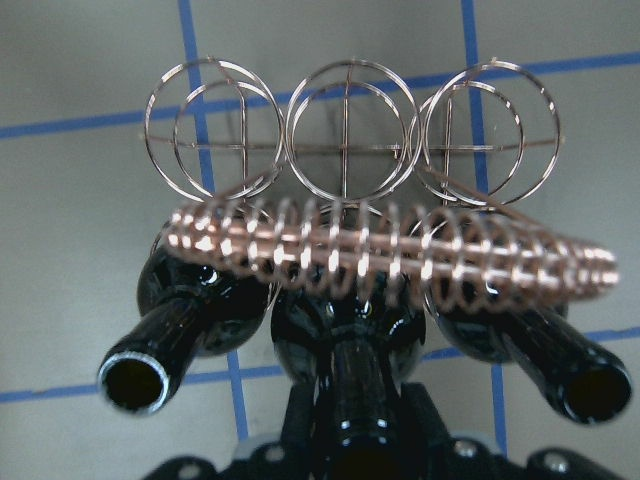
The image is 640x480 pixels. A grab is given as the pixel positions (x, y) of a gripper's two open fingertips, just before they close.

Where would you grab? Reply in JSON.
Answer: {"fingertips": [[298, 193], [317, 173]]}

